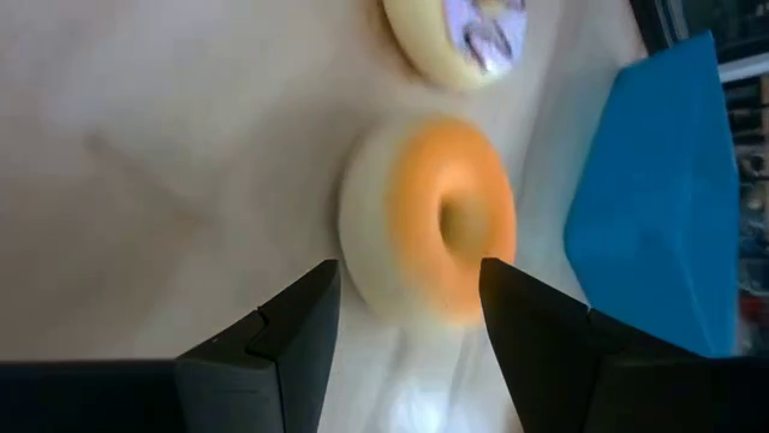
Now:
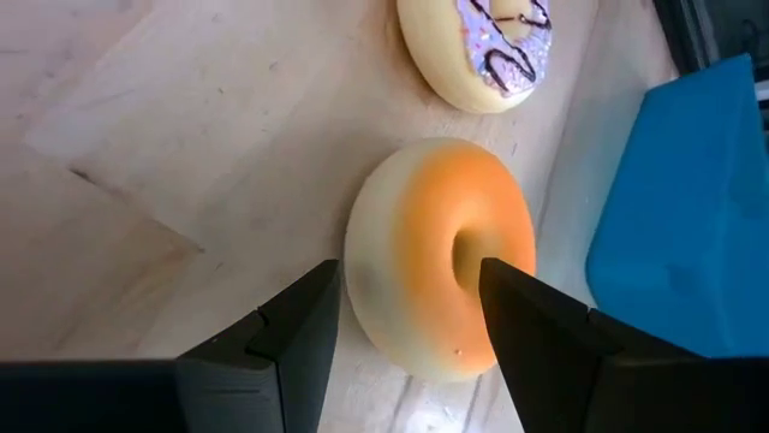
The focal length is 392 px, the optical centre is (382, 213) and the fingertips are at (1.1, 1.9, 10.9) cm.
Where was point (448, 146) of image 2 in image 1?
[433, 120]
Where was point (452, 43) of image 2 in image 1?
[434, 23]
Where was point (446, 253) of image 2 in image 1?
[434, 218]
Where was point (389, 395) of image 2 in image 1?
[384, 354]
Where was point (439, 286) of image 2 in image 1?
[428, 249]
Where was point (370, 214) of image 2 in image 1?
[362, 183]
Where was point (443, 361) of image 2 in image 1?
[434, 315]
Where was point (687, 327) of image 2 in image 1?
[655, 289]
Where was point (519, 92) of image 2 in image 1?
[497, 69]
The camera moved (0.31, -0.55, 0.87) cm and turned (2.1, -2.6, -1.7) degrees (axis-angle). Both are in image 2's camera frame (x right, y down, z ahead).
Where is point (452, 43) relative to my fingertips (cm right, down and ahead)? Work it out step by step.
Same point in image 1: (434, 23)
Lens distortion: small
Without the rotation = (434, 23) rotated by (-2.1, 2.6, 1.7) degrees = (457, 41)
Disparity in x = 457 - 452 = 5 px, too small to triangulate
Depth ≈ 13.7 cm
Right of the camera = (x - centre x) × depth / focal length = (452 - 382) × 13.7 / 392 = 2.4 cm
Down from the camera = (y - centre y) × depth / focal length = (43 - 213) × 13.7 / 392 = -5.9 cm
Offset = (right, down, depth) - fingertips = (2.4, -5.9, 13.7) - (1.1, 1.9, 10.9) = (1.3, -7.8, 2.8) cm
Is that point where the fingertips would close? no
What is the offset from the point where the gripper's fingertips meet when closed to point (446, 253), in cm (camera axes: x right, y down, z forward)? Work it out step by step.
Same point in image 1: (434, 218)
Lens distortion: small
Without the rotation = (434, 218) rotated by (-2.1, 2.6, 1.7) degrees = (452, 234)
Disparity in y = 234 - 253 = -19 px
Pixels from centre = 234 - 213 = 21 px
Depth = (focal length × move down - pixels from centre × move ahead) / disparity = (392 × (-0.55) - 21 × 0.87) / (-19) = (-215.6 - 18.27) / (-19) = -233.87 / (-19) = 12.3 cm
Right of the camera = (x - centre x) × depth / focal length = (446 - 382) × 12.3 / 392 = 2.0 cm
Down from the camera = (y - centre y) × depth / focal length = (253 - 213) × 12.3 / 392 = 1.3 cm
Offset = (right, down, depth) - fingertips = (2.0, 1.3, 12.3) - (1.1, 1.9, 10.9) = (0.9, -0.6, 1.4) cm
Is that point where the fingertips would close? no
